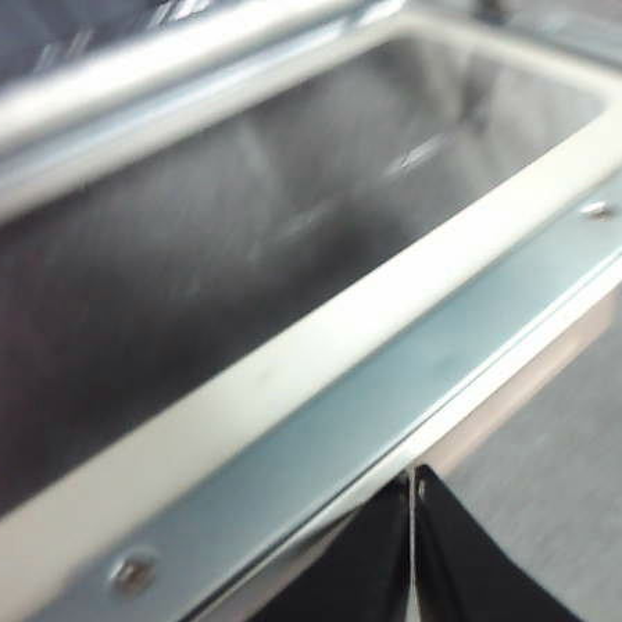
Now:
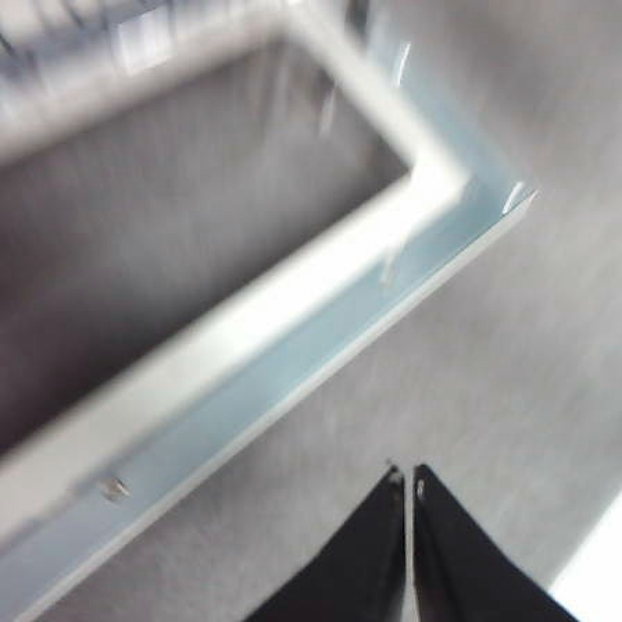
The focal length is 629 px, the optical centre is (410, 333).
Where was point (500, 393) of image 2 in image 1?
out of view
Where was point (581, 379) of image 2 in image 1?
out of view
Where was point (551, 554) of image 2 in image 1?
out of view
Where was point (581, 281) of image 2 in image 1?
out of view
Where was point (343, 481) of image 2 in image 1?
hidden
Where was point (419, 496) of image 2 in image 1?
on the gripper
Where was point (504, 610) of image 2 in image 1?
on the gripper
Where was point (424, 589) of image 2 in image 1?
on the gripper
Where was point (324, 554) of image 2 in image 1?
on the gripper
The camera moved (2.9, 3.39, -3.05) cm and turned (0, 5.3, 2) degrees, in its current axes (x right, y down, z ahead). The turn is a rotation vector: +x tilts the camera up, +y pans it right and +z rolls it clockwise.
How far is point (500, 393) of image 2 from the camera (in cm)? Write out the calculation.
Match in image 1: out of view, so can't triangulate
Depth ≈ 30.7 cm
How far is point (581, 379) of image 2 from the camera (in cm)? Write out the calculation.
Match in image 1: out of view, so can't triangulate
Depth ≈ 32.7 cm
